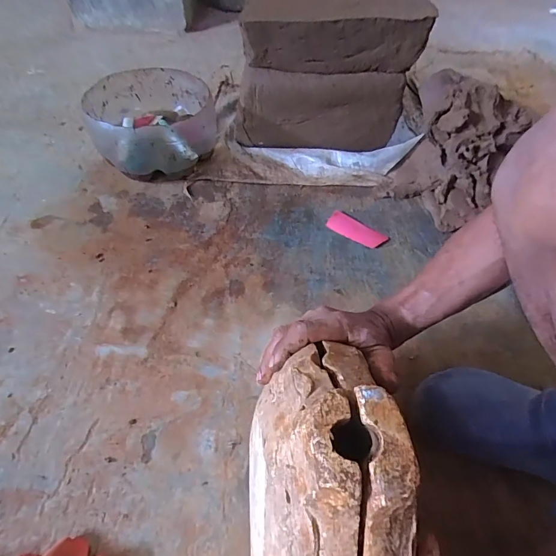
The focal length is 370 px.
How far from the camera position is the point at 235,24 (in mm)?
1265

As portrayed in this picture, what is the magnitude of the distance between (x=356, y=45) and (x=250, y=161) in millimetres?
289

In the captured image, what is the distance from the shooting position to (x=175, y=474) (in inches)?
17.37

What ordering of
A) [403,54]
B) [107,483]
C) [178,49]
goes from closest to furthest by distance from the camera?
[107,483]
[403,54]
[178,49]

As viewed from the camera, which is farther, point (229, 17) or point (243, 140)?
point (229, 17)

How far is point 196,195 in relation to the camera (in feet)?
2.439

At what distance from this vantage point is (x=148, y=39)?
1.175m

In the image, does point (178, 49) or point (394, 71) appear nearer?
point (394, 71)

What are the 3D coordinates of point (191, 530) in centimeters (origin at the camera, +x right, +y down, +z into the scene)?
(-9.4, 27.6, 40.8)

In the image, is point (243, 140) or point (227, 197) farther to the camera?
point (243, 140)

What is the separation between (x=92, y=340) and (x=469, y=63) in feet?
3.964

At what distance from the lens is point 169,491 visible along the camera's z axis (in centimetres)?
43.1

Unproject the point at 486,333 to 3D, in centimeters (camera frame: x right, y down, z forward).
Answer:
(31.2, 8.3, 56.0)

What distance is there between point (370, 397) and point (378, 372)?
0.308 ft

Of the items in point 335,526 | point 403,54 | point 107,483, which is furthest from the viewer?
point 403,54

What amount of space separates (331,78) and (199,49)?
0.647 metres

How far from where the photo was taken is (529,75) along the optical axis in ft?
3.414

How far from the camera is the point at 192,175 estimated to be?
748 mm

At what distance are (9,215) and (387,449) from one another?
74.5 centimetres

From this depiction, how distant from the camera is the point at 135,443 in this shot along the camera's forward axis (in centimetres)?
45.8

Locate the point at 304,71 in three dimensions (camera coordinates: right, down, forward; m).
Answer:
(0.048, -0.375, 0.677)

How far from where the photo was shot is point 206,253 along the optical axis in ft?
2.113

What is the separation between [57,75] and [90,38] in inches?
9.23
